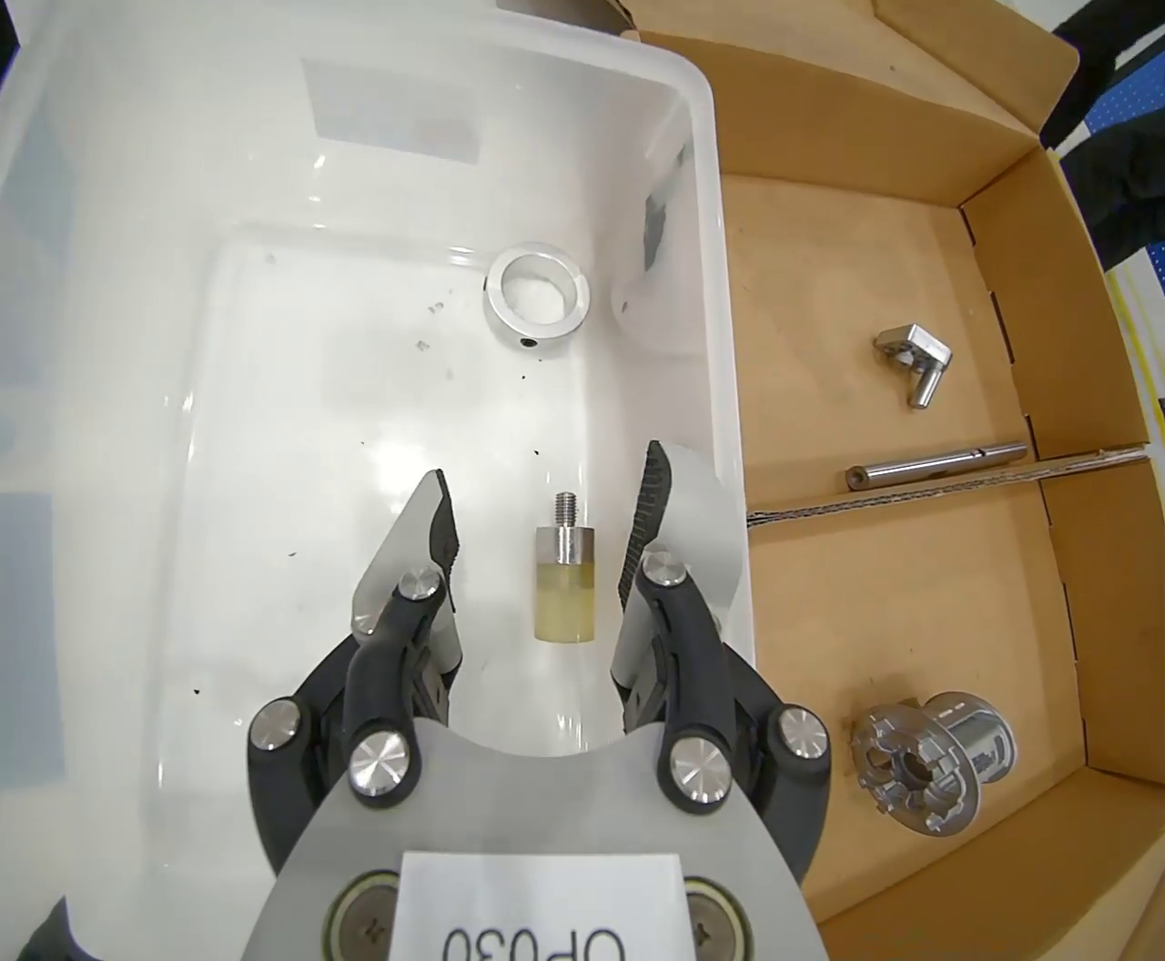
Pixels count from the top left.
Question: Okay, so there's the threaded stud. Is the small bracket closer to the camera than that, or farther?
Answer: Farther

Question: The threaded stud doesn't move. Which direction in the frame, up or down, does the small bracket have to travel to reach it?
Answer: Down

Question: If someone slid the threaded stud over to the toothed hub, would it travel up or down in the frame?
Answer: Down

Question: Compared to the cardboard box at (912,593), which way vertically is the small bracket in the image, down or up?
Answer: Up

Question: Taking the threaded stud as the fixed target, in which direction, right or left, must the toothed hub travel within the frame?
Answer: Left

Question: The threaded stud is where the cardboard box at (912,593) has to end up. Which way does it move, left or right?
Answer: Left

